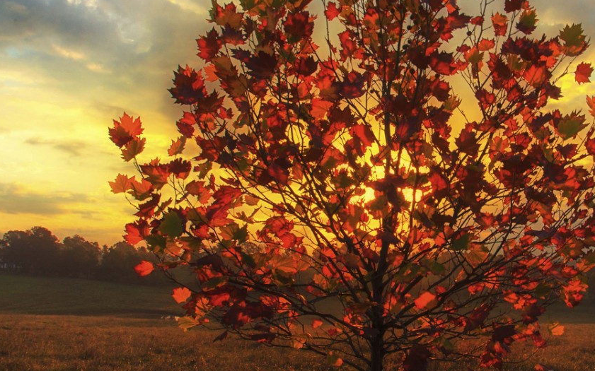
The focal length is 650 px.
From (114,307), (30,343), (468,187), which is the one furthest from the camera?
(114,307)

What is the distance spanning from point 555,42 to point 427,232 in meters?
1.52

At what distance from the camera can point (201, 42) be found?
431cm

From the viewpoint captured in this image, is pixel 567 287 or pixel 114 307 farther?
pixel 114 307

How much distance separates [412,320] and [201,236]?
163cm

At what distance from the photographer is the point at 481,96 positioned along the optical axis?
434cm

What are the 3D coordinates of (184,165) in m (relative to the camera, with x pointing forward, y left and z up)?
(4.14, 0.65, 0.12)

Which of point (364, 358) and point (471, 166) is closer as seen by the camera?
point (471, 166)

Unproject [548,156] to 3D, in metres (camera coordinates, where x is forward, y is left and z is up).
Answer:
(3.93, -1.61, 0.19)

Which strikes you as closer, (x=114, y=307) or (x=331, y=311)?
(x=331, y=311)

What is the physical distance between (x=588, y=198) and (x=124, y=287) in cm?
7895

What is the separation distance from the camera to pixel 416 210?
3886 mm

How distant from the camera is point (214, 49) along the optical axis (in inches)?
168

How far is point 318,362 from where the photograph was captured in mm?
19967

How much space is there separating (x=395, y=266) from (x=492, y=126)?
123 centimetres

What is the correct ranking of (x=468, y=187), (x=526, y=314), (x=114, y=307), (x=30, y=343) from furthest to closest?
(x=114, y=307)
(x=30, y=343)
(x=526, y=314)
(x=468, y=187)

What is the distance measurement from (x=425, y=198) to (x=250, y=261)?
1233mm

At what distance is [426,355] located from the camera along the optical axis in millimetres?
4147

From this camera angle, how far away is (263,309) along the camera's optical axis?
4.28 m

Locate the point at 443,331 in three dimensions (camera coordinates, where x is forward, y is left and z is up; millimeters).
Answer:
(4501, -1052, -1043)

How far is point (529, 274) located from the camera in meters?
4.31

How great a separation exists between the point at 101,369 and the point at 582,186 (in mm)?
18095

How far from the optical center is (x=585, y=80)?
4143mm
